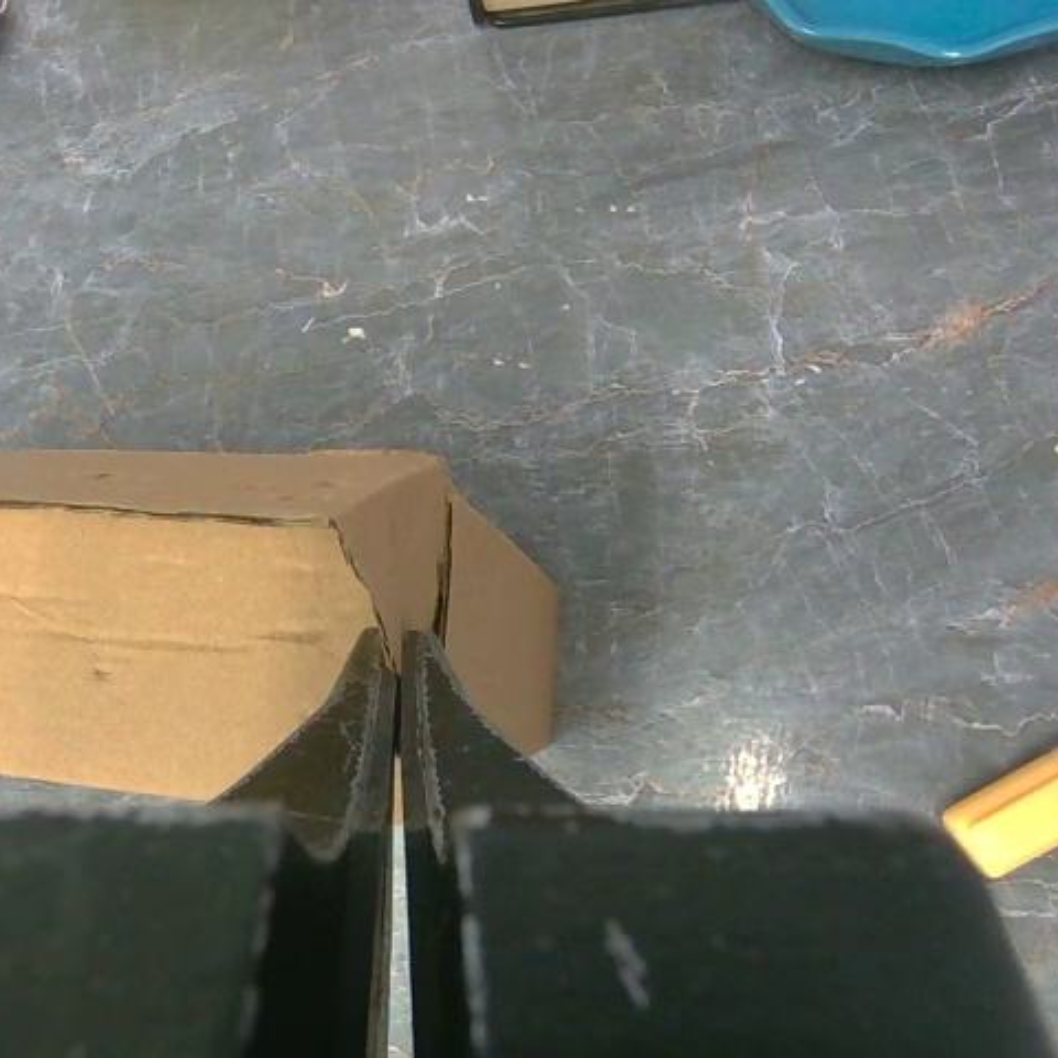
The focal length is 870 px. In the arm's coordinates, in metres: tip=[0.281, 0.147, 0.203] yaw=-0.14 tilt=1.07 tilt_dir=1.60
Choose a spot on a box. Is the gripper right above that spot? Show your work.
Box: at (95, 618)
Going straight down, the gripper lands at: (528, 668)
Error right in the picture ≈ -0.067 m
Error up in the picture ≈ 0.008 m
Picture right, in the arm's axes = (cos(yaw), sin(yaw)) = (cos(-0.14), sin(-0.14)) = (0.990, -0.140)
Picture up, in the arm's axes = (-sin(yaw), cos(yaw)) = (0.140, 0.990)
Move = error right · picture right + error up · picture up = -0.067 · (0.990, -0.140) + 0.008 · (0.140, 0.990) = (-0.065, 0.017) m
Target = tip + move = (0.281, 0.147) + (-0.065, 0.017) = (0.216, 0.164) m
Length of the move = √((-0.065)² + 0.017²) = 0.067 m
Lined up (within 0.02 m)? 0.067 ≥ 0.02, so no
